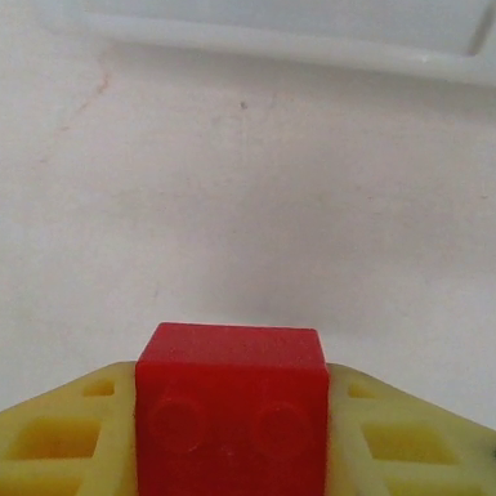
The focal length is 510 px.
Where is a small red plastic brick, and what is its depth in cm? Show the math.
Pixel: (232, 398)
Edge pixels: (135, 422), (326, 422)
Size in the image = 326 − 135 = 191 px
Real size ≈ 2.7 cm
Distance from the camera = focal length × real size ÷ size in the image = 510 × 2.7 ÷ 191 = 7.2 cm
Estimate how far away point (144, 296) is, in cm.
15.8
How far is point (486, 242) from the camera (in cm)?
14.2
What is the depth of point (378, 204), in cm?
14.6
